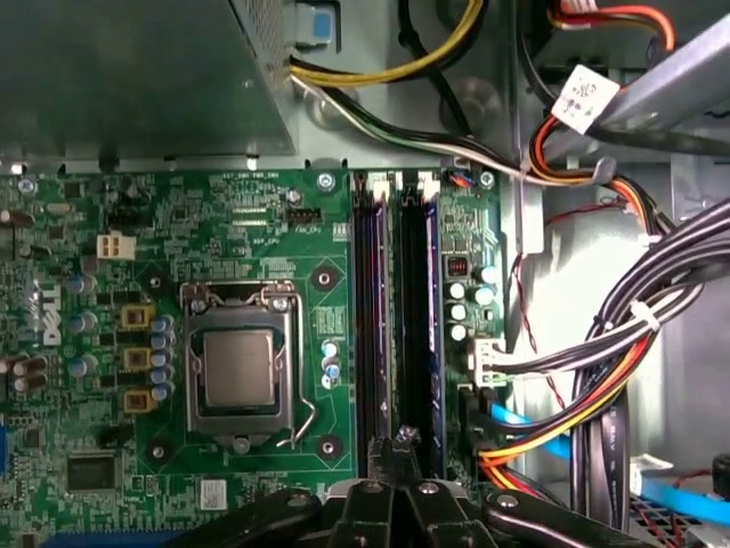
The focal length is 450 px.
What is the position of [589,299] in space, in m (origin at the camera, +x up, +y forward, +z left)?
(-0.010, 0.222, -0.111)

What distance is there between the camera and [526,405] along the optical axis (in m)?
0.21

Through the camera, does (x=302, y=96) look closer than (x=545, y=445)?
No

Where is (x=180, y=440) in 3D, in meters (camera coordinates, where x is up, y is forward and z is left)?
(-0.071, 0.200, 0.081)

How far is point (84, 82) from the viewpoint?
134 millimetres

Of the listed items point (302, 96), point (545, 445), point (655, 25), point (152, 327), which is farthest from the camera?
point (302, 96)

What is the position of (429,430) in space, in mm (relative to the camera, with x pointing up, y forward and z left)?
(-64, 191, -28)

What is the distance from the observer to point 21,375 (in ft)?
0.62

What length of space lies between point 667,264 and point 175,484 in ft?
0.71

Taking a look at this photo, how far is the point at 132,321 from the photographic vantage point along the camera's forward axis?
0.637ft

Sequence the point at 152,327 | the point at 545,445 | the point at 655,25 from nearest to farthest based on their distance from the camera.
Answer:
the point at 655,25
the point at 545,445
the point at 152,327

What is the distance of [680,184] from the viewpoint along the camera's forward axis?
0.16 m

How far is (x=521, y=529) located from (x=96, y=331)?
0.19 metres

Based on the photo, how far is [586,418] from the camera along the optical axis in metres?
0.15

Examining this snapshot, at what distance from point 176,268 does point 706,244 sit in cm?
20.2

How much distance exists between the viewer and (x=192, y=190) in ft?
0.67

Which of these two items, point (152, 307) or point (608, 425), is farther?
point (152, 307)

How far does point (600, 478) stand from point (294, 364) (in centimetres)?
12.4

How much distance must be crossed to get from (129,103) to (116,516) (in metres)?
0.17

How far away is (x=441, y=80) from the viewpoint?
212 millimetres

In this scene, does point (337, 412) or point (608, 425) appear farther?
point (337, 412)

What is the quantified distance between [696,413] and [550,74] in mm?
183

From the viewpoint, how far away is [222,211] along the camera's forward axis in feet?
0.67
